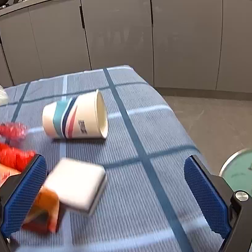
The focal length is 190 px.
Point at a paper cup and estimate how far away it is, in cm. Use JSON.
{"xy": [75, 119], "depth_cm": 24.9}
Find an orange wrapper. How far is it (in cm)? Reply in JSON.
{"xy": [44, 211], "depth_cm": 15.7}
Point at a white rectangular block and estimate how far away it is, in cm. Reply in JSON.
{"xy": [77, 188], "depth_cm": 17.8}
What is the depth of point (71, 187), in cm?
18.0
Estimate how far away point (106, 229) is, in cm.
15.9
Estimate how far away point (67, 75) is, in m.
0.485
